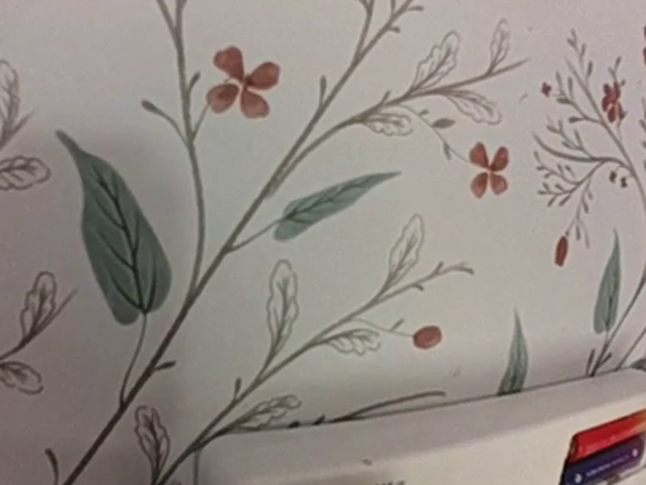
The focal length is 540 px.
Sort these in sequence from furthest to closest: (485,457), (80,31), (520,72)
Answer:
(520,72) > (485,457) > (80,31)

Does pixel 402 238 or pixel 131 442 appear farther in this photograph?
pixel 402 238

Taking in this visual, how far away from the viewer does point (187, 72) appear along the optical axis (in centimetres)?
9.1

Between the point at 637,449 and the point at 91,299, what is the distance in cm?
15.9

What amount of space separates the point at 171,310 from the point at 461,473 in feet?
0.219

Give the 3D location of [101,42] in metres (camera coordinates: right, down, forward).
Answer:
(-0.038, -0.035, 0.084)

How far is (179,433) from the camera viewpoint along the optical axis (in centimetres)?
9.8

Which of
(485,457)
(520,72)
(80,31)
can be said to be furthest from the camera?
(520,72)

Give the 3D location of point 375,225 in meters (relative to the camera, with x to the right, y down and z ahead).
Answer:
(0.011, -0.003, 0.112)

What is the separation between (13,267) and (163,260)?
2.7 centimetres

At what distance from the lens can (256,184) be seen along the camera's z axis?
10.0 cm

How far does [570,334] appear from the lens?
0.482ft

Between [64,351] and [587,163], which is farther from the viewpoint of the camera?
[587,163]

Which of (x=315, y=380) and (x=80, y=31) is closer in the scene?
(x=80, y=31)

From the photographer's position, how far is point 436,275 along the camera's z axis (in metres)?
0.121

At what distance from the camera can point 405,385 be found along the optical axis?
0.121 meters

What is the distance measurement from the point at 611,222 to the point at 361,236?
89 mm

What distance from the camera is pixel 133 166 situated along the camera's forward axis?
3.52 inches

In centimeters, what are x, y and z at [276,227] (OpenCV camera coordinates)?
(-0.9, -0.3, 10.3)

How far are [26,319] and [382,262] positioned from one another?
0.071m

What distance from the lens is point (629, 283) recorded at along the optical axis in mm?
159

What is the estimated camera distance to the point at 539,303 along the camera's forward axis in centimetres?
13.9
